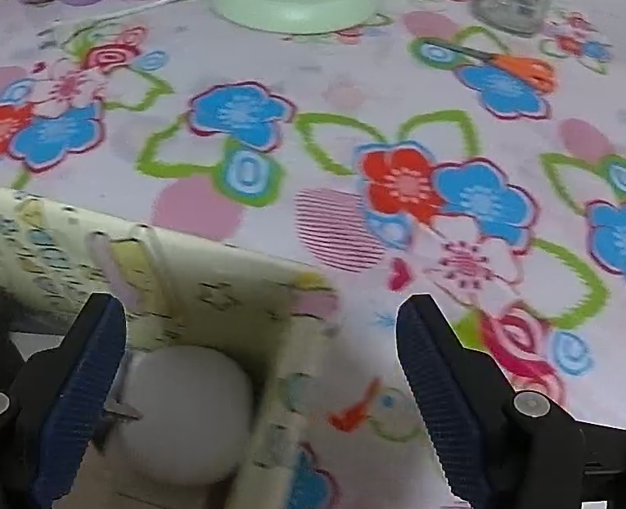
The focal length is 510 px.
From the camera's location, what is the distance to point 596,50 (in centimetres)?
44.4

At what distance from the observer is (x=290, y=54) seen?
1.275ft

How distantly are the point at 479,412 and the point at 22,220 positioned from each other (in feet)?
0.510

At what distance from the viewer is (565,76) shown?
15.95 inches

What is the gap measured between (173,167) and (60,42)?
0.696ft

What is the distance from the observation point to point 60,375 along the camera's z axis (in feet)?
0.272

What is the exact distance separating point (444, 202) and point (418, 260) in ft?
0.165

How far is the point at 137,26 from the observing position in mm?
408

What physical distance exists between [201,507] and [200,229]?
0.156 meters

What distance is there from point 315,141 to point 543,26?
0.332 metres

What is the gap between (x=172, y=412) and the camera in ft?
0.552

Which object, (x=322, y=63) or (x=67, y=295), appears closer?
(x=67, y=295)

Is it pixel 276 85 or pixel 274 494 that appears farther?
pixel 276 85

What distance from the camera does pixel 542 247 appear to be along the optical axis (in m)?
0.287

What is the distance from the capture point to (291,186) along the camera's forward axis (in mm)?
300

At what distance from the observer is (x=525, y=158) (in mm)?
333

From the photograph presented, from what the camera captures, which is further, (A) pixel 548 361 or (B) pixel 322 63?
(B) pixel 322 63

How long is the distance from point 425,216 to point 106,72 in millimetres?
270

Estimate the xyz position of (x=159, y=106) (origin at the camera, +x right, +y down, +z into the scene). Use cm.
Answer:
(-10.9, -10.4, 33.6)

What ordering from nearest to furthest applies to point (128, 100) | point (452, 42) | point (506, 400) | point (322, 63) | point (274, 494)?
1. point (506, 400)
2. point (274, 494)
3. point (128, 100)
4. point (322, 63)
5. point (452, 42)

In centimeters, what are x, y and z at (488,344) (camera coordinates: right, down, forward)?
(9.0, 4.8, 24.7)

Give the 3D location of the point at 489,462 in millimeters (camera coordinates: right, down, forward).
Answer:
(29, 35, 74)

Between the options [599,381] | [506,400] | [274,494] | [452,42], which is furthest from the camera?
[452,42]
